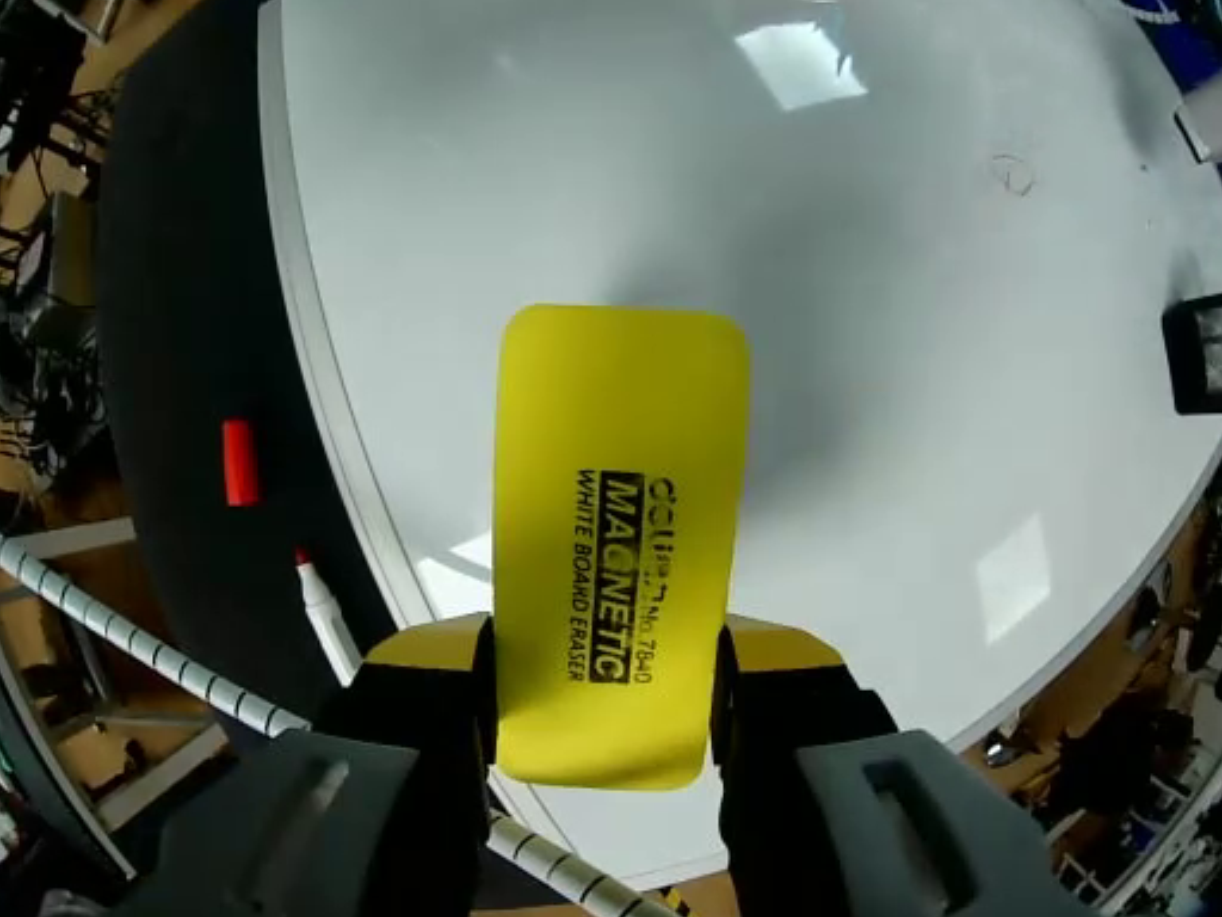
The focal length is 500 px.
camera depth of the yellow eraser at (621, 402) (m) = 0.088
object width the yellow eraser at (621, 402) (m) = 0.043
the white marker at (340, 648) observed depth (m) = 0.173
straight-line distance the yellow eraser at (621, 402) to the white marker at (340, 648) (m) = 0.176
